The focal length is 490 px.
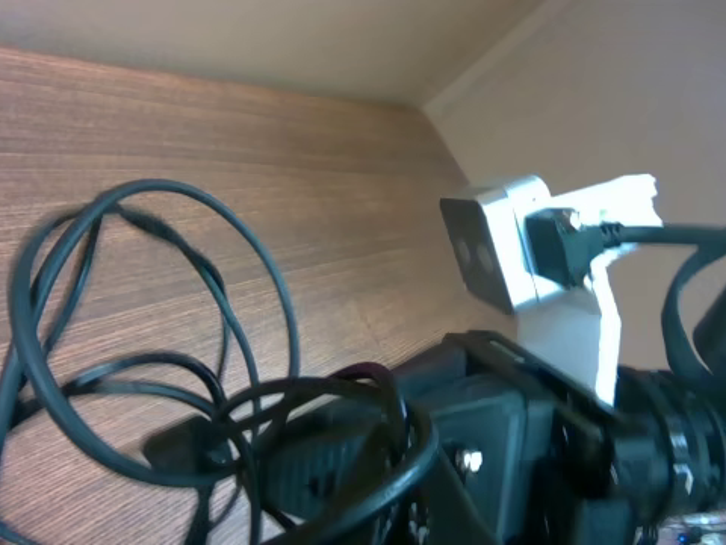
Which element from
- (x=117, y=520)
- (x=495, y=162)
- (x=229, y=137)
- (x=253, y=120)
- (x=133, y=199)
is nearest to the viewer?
(x=117, y=520)

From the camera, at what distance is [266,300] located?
448 millimetres

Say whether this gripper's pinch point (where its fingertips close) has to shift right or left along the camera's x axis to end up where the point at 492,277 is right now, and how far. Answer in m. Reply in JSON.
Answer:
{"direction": "right", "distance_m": 0.035}

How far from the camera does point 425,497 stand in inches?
2.53

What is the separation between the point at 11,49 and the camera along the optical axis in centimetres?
40.2

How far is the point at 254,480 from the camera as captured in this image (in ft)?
0.492

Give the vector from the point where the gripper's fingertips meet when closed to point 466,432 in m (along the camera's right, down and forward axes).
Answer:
(0.023, 0.013, 0.048)

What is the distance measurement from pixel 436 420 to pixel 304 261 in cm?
37.7

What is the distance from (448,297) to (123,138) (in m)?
0.422

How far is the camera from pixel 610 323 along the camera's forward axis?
14.6 centimetres

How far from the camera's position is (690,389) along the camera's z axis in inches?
6.80

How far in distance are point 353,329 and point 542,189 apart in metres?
0.374

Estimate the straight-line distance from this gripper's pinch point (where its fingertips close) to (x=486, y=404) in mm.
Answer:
55

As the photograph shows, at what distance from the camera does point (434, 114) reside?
94.2 cm

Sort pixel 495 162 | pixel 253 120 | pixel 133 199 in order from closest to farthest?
pixel 133 199
pixel 253 120
pixel 495 162

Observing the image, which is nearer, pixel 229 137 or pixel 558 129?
pixel 229 137

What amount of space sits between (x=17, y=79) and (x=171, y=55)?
0.500ft

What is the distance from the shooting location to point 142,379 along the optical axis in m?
0.343

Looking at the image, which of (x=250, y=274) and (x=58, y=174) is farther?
(x=250, y=274)

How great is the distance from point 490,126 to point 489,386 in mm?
822

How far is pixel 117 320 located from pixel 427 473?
0.332 m

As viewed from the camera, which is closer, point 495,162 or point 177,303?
point 177,303

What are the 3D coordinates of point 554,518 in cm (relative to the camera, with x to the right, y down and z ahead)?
(5.5, 7.1, 13.7)

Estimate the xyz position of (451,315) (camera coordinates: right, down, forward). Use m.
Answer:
(0.119, 0.057, 0.646)

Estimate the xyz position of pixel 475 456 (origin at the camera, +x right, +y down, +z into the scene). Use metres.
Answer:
(0.034, 0.055, 0.143)

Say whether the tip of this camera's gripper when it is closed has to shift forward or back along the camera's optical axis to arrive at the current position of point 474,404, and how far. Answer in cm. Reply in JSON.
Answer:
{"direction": "forward", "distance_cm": 4.8}

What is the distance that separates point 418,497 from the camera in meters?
0.065
